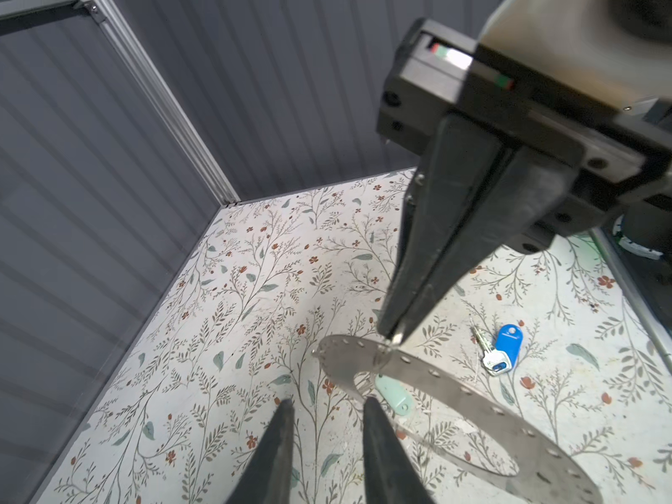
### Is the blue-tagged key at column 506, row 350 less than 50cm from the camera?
Yes.

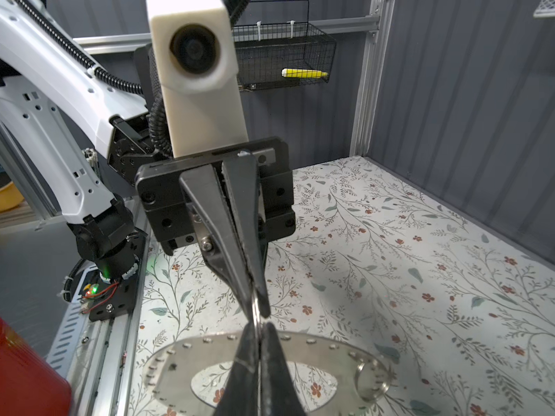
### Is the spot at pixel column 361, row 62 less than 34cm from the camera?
No.

